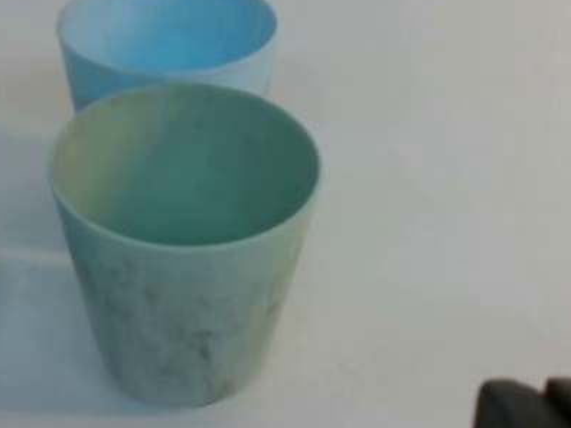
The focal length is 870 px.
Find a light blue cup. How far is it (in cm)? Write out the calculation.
Pixel: (165, 33)
Opposite edges: (60, 46), (277, 28)
Apparent size = sqrt((277 - 60)**2 + (46 - 28)**2) = 218 px
True size ~ 8.3 cm
Depth = focal length * true size / apparent size = 870 * 8.3 / 218 = 33.1 cm
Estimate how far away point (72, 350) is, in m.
0.31
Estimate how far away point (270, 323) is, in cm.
27.7
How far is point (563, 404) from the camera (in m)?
0.11
